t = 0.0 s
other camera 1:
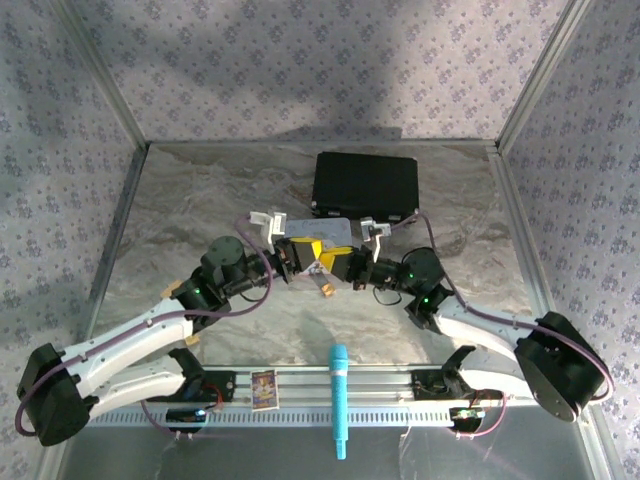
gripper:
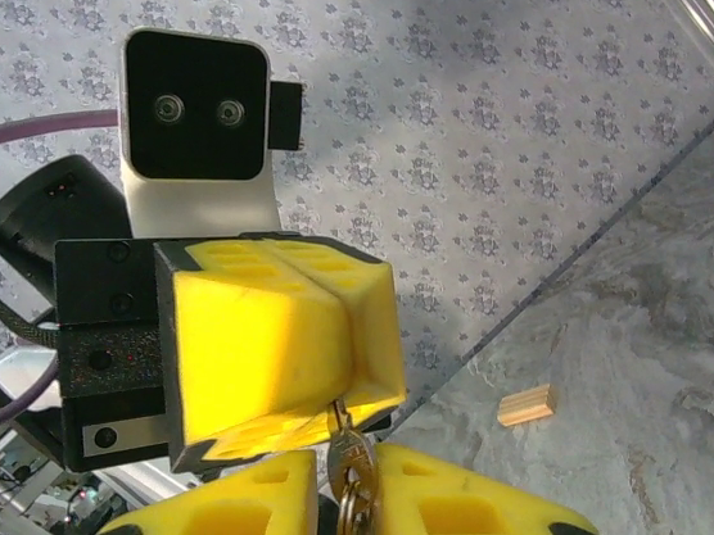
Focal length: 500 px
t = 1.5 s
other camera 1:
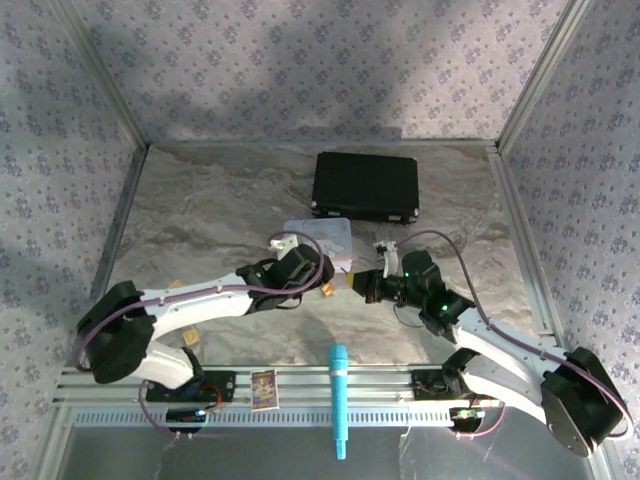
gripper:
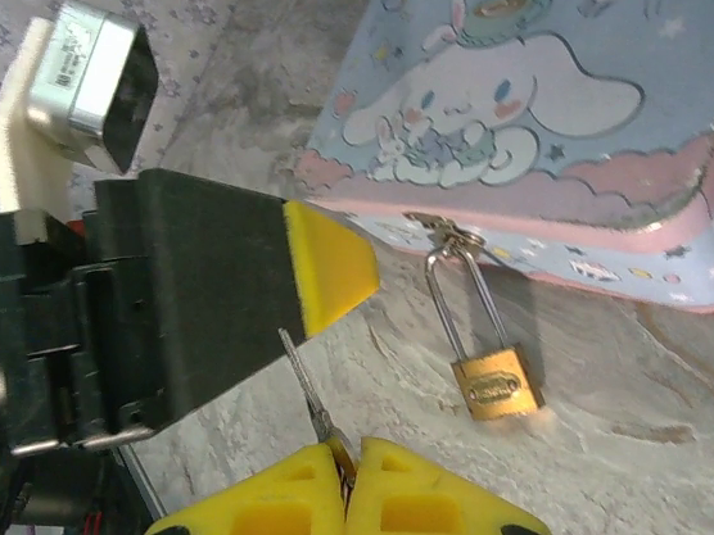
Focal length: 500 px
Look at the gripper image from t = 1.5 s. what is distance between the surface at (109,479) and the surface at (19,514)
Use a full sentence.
The 3D distance between the surface at (109,479) and the surface at (19,514) comes to 6.6cm.
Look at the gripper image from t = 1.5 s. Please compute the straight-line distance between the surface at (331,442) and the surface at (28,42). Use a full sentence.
From the surface at (331,442) to the surface at (28,42) it is 15.2cm.
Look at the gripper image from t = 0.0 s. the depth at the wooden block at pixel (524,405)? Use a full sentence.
Seen from the camera, the wooden block at pixel (524,405) lies at a depth of 50.3cm.
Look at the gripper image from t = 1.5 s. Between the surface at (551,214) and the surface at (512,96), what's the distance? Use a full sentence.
Going straight from the surface at (551,214) to the surface at (512,96) covers 5.0cm.
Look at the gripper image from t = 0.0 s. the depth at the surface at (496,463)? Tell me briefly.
The camera is separated from the surface at (496,463) by 49.1cm.
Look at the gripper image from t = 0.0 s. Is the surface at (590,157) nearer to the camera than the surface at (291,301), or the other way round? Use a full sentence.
Comparing the surface at (291,301) and the surface at (590,157), the smaller distance from the camera belongs to the surface at (291,301).
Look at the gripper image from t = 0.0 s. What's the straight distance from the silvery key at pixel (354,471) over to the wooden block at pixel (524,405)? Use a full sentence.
Measured in 3D, the distance from the silvery key at pixel (354,471) to the wooden block at pixel (524,405) is 46.2cm.
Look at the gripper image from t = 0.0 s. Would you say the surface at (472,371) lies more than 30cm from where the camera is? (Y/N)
Y.
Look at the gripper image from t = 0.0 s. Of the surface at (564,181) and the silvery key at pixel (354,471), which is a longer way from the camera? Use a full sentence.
Comparing how far the surface at (564,181) and the silvery key at pixel (354,471) are from the camera, the farther is the surface at (564,181).
